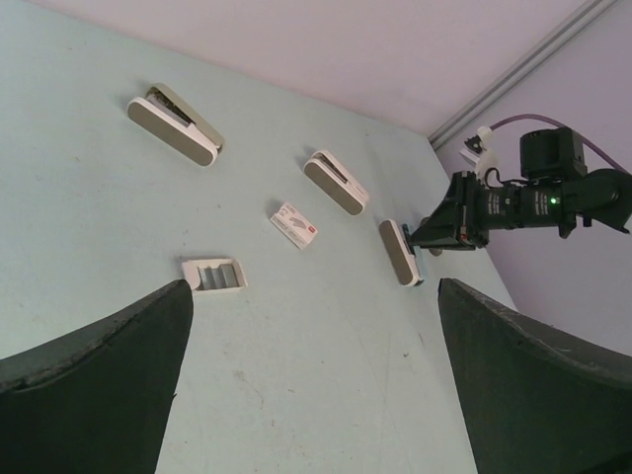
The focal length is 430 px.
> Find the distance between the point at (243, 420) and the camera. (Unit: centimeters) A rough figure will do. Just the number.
37
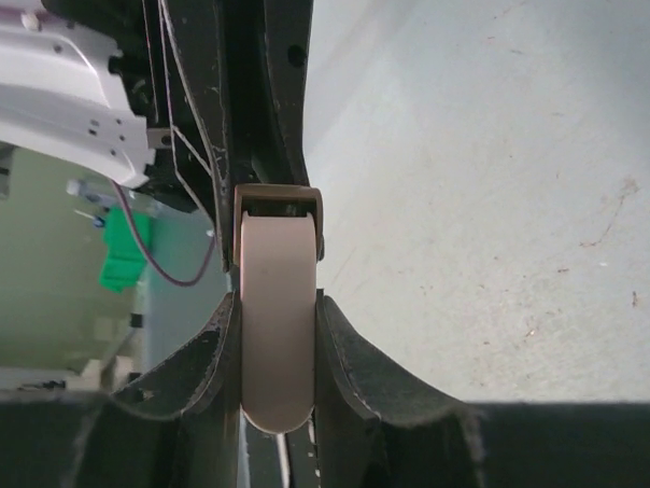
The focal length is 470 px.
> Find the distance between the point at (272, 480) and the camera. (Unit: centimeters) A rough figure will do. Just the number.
44
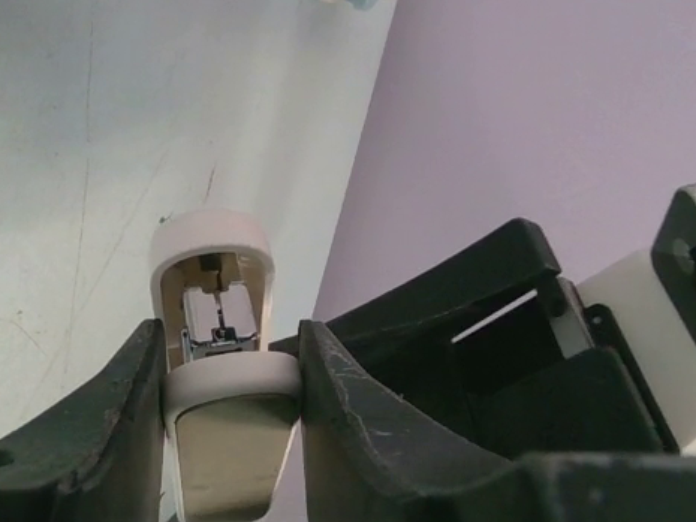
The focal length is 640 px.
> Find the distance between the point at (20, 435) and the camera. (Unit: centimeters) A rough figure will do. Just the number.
8
